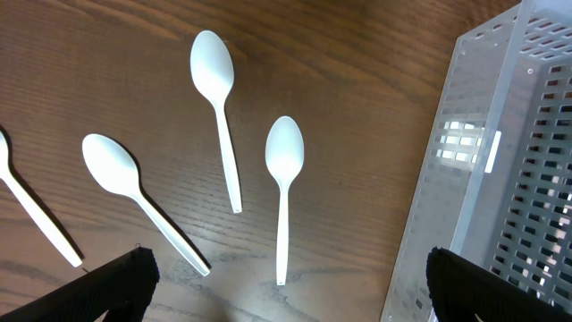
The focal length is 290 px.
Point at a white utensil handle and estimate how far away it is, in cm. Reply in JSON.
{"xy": [40, 218], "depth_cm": 26.0}
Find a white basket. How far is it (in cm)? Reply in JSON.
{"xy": [492, 204], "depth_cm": 31.5}
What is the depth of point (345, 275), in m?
0.31
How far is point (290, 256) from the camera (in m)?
0.30
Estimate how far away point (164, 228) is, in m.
0.28
